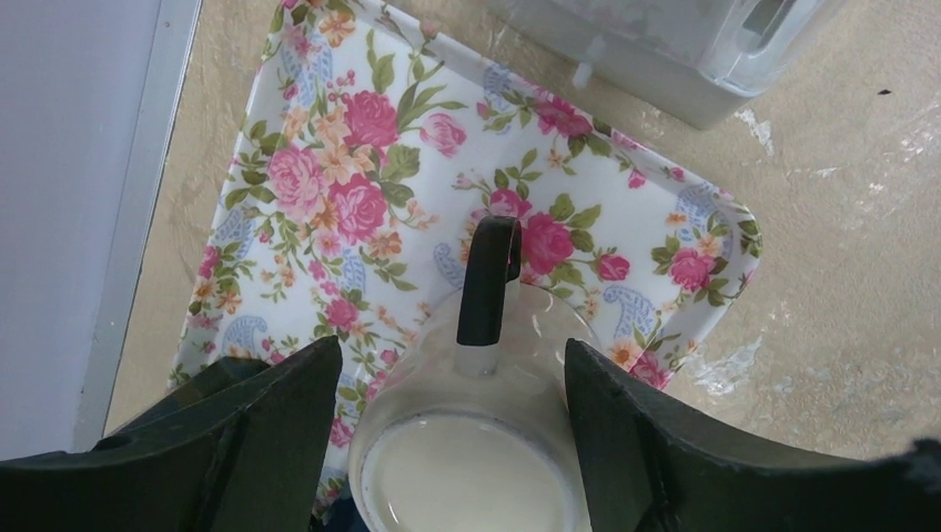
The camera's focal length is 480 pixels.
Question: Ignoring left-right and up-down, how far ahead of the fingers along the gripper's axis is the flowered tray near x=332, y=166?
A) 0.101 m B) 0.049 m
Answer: A

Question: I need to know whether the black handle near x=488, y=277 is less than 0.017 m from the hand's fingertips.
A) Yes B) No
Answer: B

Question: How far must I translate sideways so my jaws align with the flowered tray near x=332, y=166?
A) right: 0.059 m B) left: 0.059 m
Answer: B

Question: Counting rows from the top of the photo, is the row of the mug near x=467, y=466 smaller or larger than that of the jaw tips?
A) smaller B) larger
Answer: B

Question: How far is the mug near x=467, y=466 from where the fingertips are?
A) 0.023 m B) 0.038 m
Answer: B

